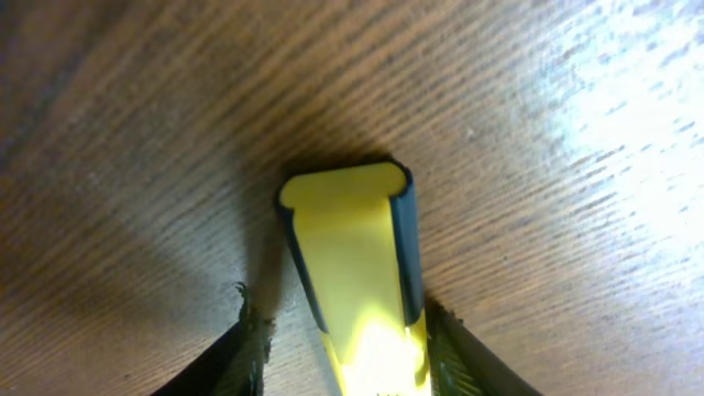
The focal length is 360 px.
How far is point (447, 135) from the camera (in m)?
0.063
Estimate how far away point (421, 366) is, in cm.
8.7
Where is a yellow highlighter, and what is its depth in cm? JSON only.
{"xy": [345, 207], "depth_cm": 5.9}
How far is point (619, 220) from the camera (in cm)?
7.4
